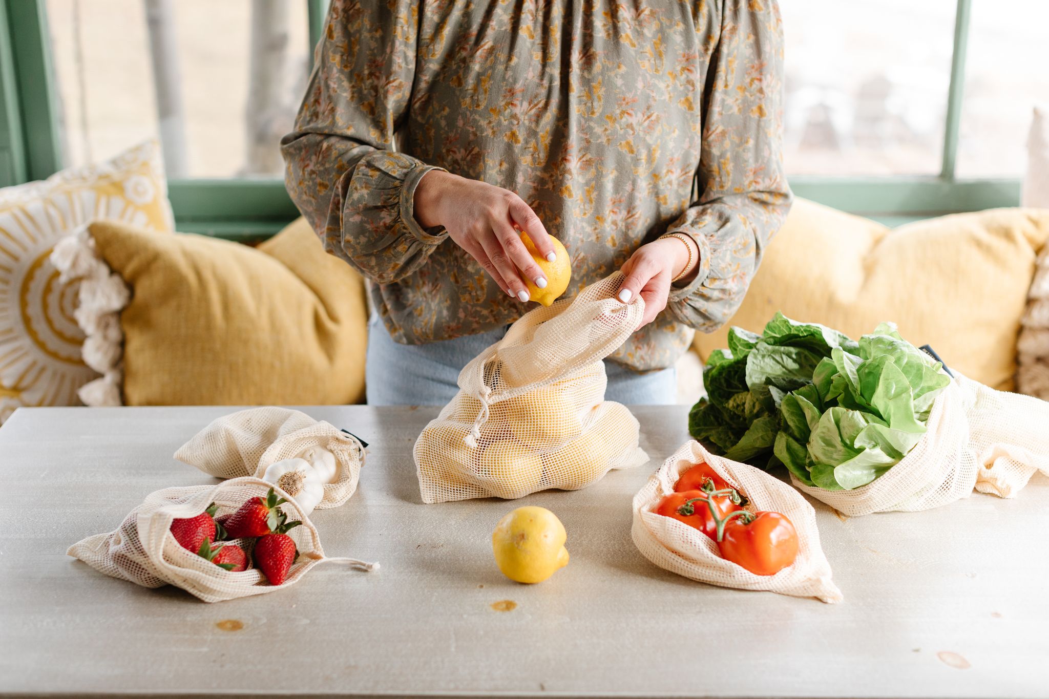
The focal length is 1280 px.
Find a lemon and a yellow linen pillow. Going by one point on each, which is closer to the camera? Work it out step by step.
Lemon: pixel (543, 416), depth ≈ 128.8 cm
Yellow linen pillow: pixel (234, 320), depth ≈ 210.5 cm
Depths: 128.8 < 210.5
Closer: lemon
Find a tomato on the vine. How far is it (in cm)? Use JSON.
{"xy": [696, 509], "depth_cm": 120.8}
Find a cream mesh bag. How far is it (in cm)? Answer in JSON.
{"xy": [184, 566], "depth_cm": 112.3}
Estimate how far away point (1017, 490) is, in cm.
132.9
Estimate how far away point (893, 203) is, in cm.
253.5
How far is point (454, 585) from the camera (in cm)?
115.4
